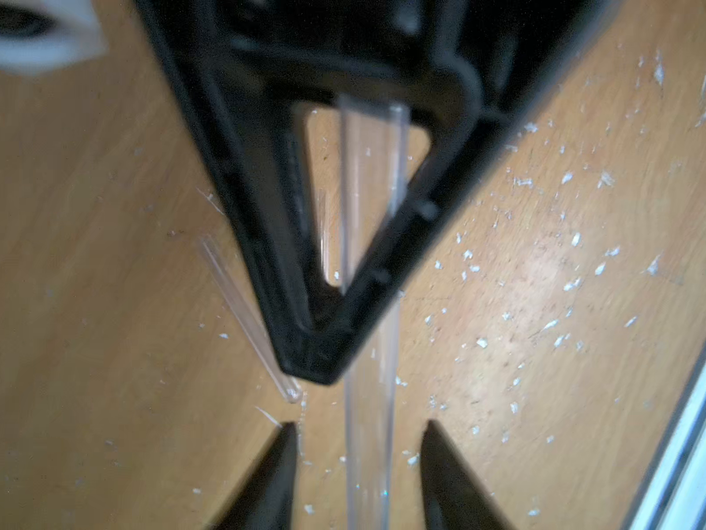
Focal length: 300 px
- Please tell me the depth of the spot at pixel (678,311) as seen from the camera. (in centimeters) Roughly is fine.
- Its depth is about 24 cm.
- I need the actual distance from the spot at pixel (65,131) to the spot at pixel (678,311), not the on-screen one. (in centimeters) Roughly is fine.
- The distance is about 55 cm.
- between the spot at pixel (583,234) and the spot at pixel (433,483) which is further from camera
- The spot at pixel (583,234), by depth.
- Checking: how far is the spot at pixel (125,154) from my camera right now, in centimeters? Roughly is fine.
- 27 cm or so.
